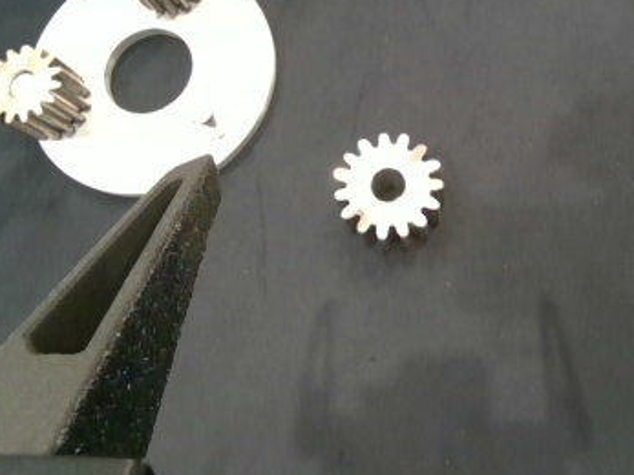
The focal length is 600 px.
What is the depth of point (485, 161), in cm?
30.1
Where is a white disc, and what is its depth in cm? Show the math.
Pixel: (126, 145)
Edges: (85, 82), (273, 79)
Size in pixels = √((273 − 85)² + (82 − 79)²) = 188 px
Physical size ≈ 10.5 cm
Depth = focal length × physical size / size in pixels = 600 × 10.5 / 188 = 33.5 cm
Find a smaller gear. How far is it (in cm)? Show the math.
Pixel: (391, 181)
Edges: (336, 191), (440, 182)
Size in pixels = √((440 − 336)² + (191 − 182)²) = 104 px
Physical size ≈ 4.8 cm
Depth = focal length × physical size / size in pixels = 600 × 4.8 / 104 = 27.7 cm
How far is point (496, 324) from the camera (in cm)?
28.1
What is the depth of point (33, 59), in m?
0.30
